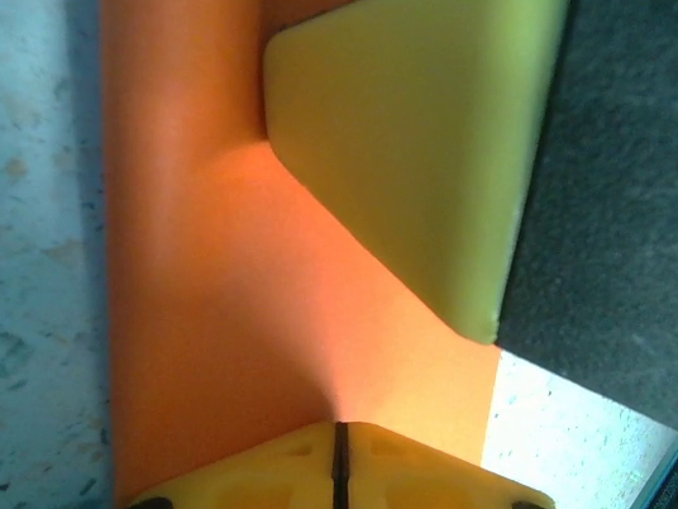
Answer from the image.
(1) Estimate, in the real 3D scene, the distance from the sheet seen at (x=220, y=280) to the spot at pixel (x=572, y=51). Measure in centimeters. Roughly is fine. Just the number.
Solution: 5
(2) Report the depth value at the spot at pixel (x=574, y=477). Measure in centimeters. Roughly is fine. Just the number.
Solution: 21
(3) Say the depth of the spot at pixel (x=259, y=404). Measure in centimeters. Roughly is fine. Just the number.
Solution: 8
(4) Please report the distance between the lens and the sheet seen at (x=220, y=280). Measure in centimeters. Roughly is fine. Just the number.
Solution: 7
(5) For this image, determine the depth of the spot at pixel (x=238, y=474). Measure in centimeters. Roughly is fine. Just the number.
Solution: 7
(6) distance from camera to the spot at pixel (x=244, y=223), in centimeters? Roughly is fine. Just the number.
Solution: 7
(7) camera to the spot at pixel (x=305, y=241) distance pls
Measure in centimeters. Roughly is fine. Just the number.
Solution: 8
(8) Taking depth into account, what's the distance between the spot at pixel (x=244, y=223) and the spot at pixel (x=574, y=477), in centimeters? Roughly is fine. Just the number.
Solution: 21
